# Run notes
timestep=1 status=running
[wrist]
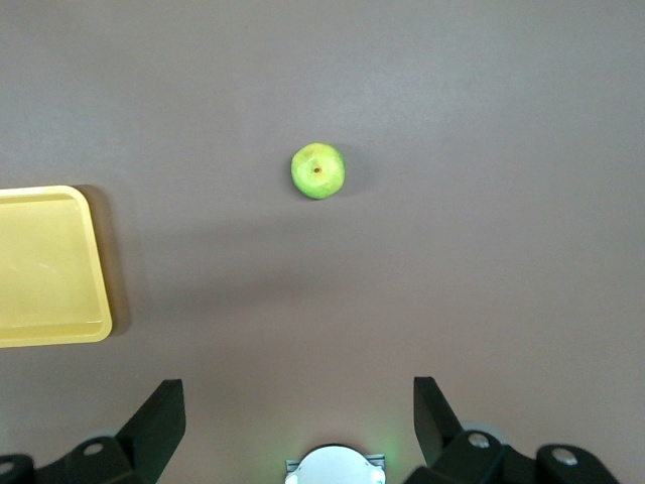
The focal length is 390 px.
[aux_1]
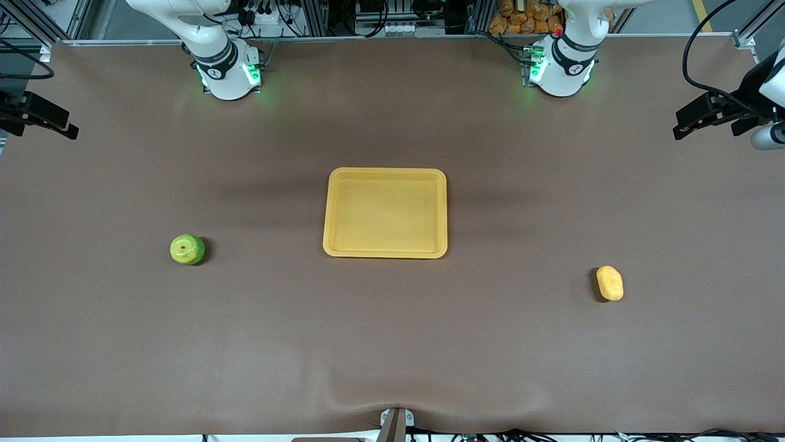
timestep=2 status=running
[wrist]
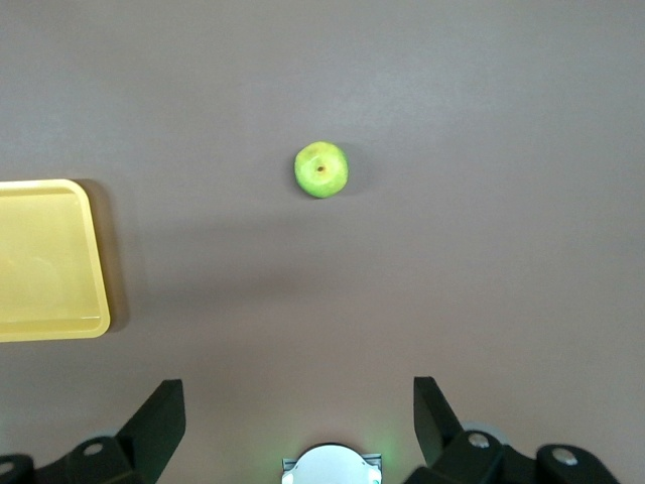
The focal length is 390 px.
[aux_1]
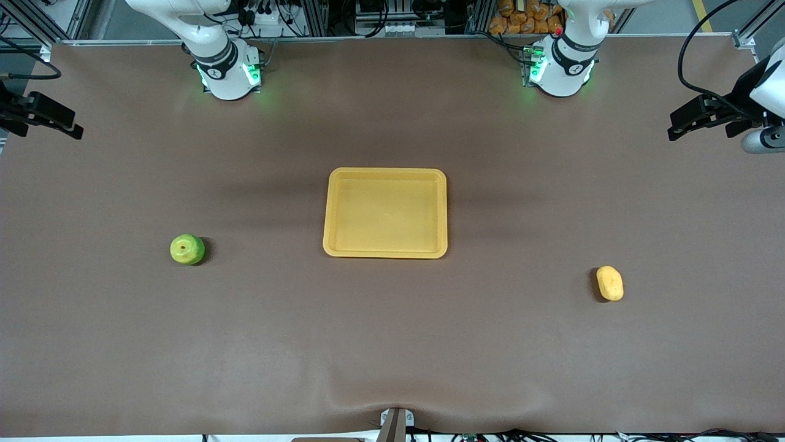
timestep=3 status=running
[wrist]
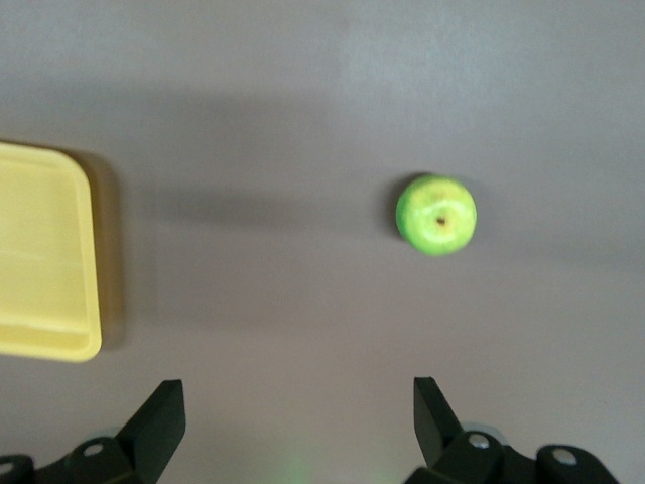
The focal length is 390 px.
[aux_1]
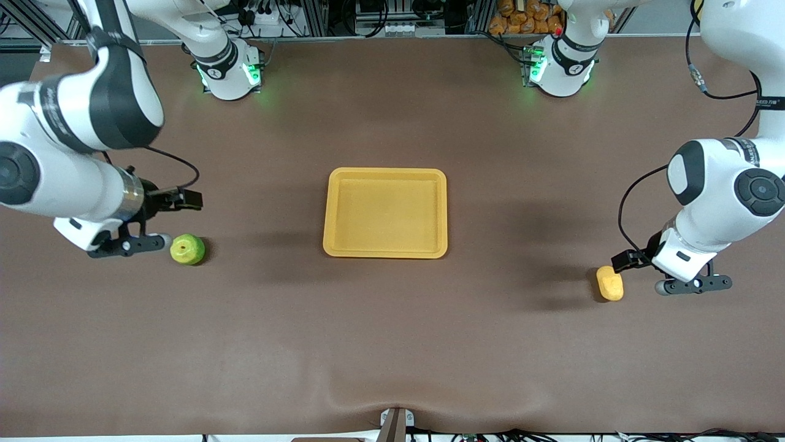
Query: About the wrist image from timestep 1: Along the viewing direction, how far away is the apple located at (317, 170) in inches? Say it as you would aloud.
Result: twenty-two inches
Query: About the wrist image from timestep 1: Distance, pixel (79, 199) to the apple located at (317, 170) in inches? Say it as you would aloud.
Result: fifteen inches
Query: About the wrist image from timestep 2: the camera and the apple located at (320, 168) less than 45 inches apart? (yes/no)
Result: yes
